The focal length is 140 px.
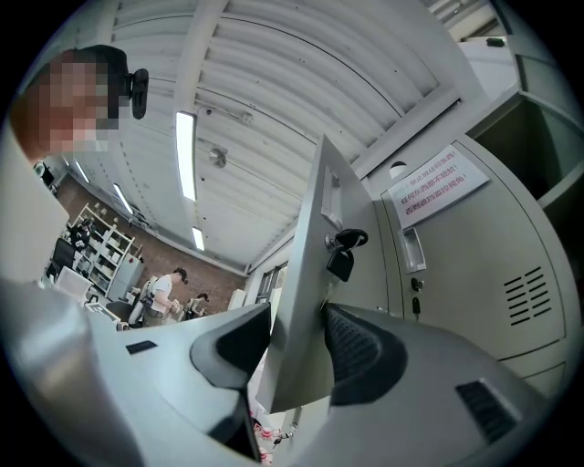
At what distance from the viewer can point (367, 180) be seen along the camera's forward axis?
1161 mm

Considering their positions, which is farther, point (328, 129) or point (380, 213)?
point (328, 129)

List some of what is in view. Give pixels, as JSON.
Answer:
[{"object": "hanging key", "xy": [346, 253]}]

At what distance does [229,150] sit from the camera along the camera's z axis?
1.414 m

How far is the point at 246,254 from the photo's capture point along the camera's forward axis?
3999mm

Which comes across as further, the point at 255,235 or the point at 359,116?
the point at 255,235

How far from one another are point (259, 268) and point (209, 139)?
3.330 m

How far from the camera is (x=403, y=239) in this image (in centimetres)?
25.6

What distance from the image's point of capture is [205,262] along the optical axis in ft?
14.569

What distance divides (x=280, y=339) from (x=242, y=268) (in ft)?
17.042

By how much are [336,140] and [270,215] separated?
4.968ft

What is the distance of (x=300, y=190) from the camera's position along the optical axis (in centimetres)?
174.1

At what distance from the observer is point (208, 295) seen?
403.0 cm

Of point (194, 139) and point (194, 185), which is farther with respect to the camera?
point (194, 185)

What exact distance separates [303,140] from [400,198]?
4.173 ft

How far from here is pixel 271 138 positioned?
4.060ft

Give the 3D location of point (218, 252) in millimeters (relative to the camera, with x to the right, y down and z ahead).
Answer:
(-2597, 510, 4374)

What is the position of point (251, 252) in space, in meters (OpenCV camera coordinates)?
(-1.200, 0.417, 3.754)
